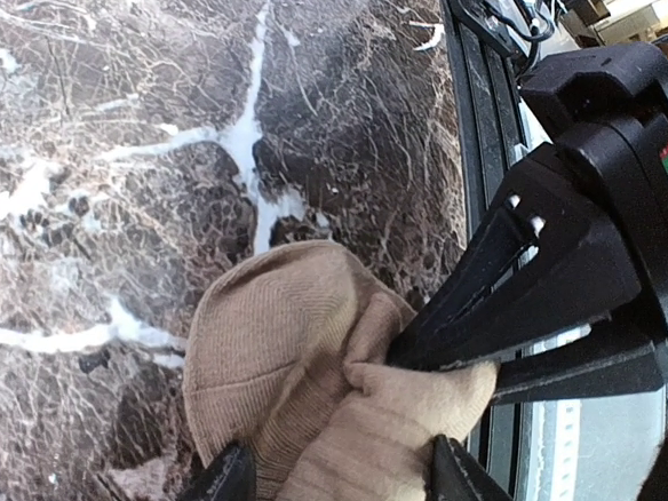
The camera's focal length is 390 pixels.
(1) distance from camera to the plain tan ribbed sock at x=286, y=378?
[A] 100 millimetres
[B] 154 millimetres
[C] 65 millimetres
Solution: [A]
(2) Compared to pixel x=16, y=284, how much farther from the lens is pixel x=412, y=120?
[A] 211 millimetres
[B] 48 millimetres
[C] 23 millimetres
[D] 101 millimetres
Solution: [D]
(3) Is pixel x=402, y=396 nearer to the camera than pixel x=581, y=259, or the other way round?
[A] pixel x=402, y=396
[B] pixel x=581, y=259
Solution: [B]
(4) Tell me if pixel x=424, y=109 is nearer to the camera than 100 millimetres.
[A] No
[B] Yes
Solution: [A]
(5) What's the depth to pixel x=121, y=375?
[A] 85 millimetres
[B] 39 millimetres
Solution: [A]
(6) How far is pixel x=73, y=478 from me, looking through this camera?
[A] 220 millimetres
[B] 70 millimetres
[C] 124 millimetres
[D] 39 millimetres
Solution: [B]
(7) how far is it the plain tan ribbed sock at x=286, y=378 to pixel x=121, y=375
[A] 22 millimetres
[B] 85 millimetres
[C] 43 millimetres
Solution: [C]
